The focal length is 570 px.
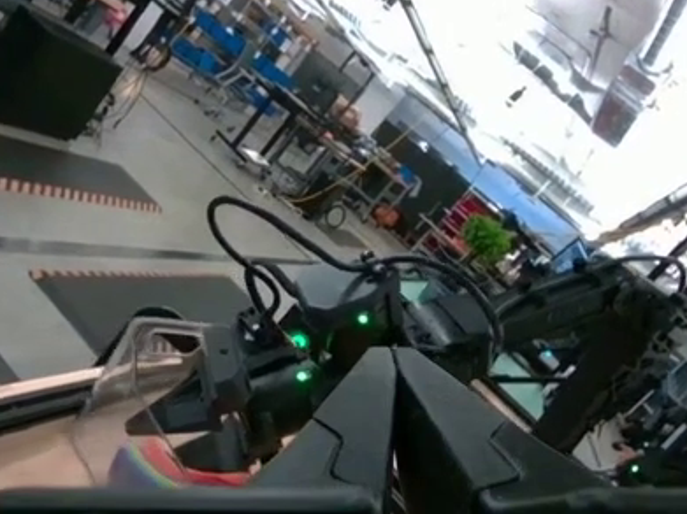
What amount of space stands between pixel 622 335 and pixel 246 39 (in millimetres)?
5685

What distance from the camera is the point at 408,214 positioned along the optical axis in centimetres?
556.9

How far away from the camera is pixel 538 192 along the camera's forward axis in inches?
199.11

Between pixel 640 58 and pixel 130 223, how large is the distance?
3.392 metres

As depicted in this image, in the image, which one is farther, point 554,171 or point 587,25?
point 554,171

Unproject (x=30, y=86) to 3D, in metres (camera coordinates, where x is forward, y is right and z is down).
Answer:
(3.032, -1.657, -0.903)

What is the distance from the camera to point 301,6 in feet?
18.332

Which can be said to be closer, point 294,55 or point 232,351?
point 232,351

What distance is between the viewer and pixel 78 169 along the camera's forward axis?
3279 millimetres

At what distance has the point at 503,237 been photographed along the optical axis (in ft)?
7.791

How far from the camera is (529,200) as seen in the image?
5.115m

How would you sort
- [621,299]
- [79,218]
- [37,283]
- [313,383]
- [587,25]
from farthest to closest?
[587,25] > [79,218] > [37,283] > [621,299] > [313,383]

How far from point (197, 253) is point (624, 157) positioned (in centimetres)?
356.0

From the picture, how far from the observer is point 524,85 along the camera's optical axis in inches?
201.52

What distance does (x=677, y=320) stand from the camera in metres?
0.534

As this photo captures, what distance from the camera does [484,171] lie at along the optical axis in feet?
17.306

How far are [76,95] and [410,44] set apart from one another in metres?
3.262

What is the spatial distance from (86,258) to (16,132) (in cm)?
109.1

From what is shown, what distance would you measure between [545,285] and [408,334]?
0.503 feet

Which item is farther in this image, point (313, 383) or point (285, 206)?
point (285, 206)

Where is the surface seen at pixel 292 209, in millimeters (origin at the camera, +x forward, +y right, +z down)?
(5662, -501, -465)

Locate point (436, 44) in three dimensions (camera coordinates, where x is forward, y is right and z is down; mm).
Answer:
(5402, 876, -1993)

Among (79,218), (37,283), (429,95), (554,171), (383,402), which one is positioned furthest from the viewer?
(429,95)
